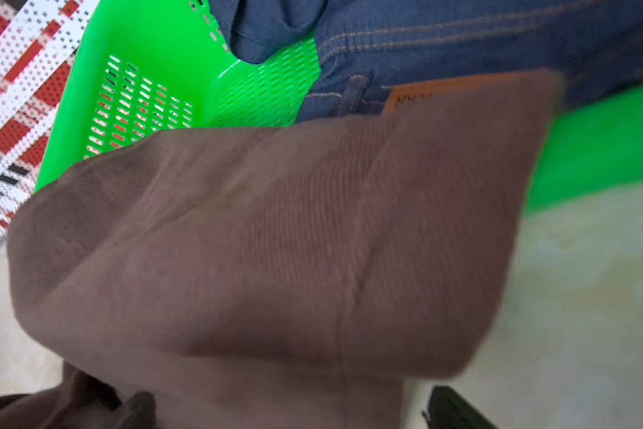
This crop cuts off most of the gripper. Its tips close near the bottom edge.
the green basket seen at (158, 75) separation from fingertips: 264 millimeters.
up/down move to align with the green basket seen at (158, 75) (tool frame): 92 millimeters up.
